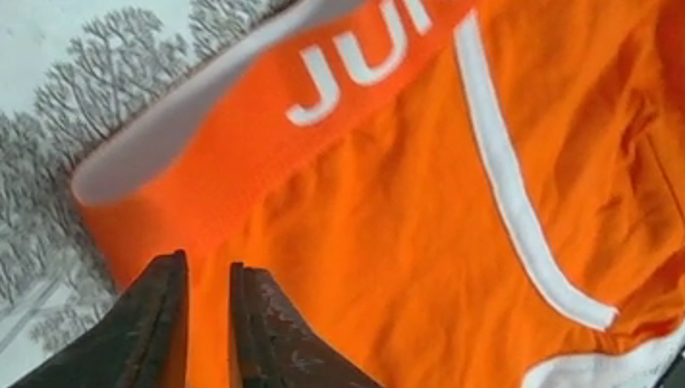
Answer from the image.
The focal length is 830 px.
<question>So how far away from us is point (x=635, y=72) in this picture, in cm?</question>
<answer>Its depth is about 26.4 centimetres.</answer>
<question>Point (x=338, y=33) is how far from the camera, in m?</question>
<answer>Roughly 0.181 metres from the viewpoint.</answer>
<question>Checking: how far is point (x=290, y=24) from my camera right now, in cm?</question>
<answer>Maybe 18.2 centimetres.</answer>
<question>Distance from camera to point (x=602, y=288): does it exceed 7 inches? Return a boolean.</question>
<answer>True</answer>
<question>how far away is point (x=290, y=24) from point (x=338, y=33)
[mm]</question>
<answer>roughly 11 millimetres</answer>
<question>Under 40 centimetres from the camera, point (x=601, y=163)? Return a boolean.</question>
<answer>True</answer>
